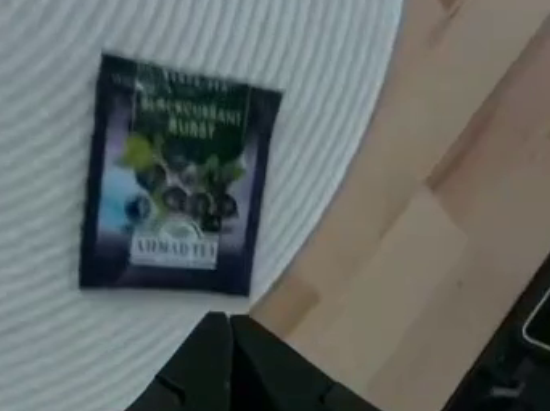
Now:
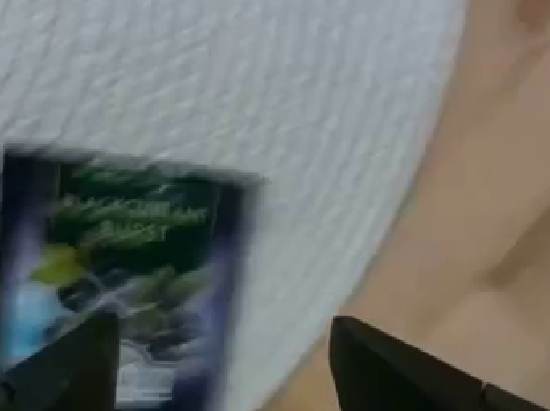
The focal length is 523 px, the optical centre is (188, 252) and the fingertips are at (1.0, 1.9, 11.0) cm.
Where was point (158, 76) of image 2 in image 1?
[208, 10]
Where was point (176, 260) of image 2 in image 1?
[219, 153]
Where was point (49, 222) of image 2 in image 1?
[131, 118]
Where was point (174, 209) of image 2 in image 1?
[219, 112]
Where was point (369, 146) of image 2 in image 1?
[347, 74]
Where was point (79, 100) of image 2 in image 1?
[153, 23]
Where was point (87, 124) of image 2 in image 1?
[159, 43]
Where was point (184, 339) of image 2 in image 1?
[224, 217]
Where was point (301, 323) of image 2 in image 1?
[304, 210]
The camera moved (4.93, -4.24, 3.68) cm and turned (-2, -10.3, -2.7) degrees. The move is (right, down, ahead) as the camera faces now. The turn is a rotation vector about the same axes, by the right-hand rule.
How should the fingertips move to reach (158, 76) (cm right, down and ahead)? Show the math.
In image 1: (208, 10)
Lens distortion: small
With the camera's turn undone = (208, 10) rotated by (2, 10.3, 2.7) degrees = (318, -16)
Shift in x = 318 - 158 = 160 px
Pixels from centre = 318 - 188 = 130 px
Depth = (focal length * move right - pixels from centre * move ahead) / shift = (523 * 4.93 - 130 * 3.68) / 160 = (2578.39 - 478.4) / 160 = 2099.99 / 160 = 13.1 cm
Right of the camera = (x - centre x) * depth / focal length = (158 - 188) * 13.1 / 523 = -0.8 cm
Down from the camera = (y - centre y) * depth / focal length = (76 - 252) * 13.1 / 523 = -4.4 cm
From the fingertips = (right, down, depth) - fingertips = (-0.8, -4.4, 13.1) - (1.0, 1.9, 11.0) = (-1.8, -6.3, 2.1) cm
Between the fingers? no
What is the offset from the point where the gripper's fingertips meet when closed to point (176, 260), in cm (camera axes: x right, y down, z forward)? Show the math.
In image 1: (219, 153)
Lens distortion: small
With the camera's turn undone = (219, 153) rotated by (2, 10.3, 2.7) degrees = (321, 135)
Shift in x = 321 - 176 = 145 px
Pixels from centre = 321 - 188 = 133 px
Depth = (focal length * move right - pixels from centre * move ahead) / shift = (523 * 4.93 - 133 * 3.68) / 145 = (2578.39 - 489.44) / 145 = 2088.95 / 145 = 14.4 cm
Right of the camera = (x - centre x) * depth / focal length = (176 - 188) * 14.4 / 523 = -0.3 cm
Down from the camera = (y - centre y) * depth / focal length = (260 - 252) * 14.4 / 523 = 0.2 cm
From the fingertips = (right, down, depth) - fingertips = (-0.3, 0.2, 14.4) - (1.0, 1.9, 11.0) = (-1.3, -1.7, 3.4) cm
Between the fingers? no
